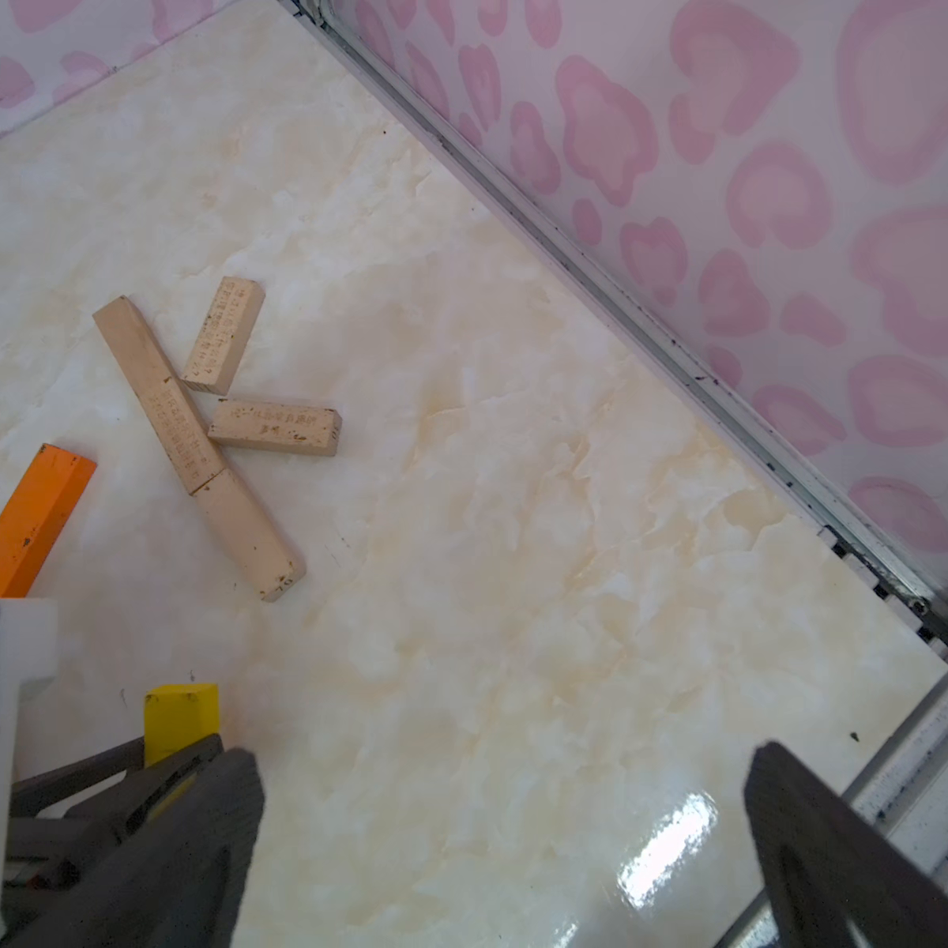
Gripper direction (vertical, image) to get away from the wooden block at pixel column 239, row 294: down.
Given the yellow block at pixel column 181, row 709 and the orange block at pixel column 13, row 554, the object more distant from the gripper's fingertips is the orange block.
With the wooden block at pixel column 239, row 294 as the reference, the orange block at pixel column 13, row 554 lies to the left in the picture.
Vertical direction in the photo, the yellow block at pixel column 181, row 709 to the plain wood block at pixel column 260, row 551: up.
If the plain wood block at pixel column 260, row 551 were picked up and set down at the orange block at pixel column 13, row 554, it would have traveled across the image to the left.
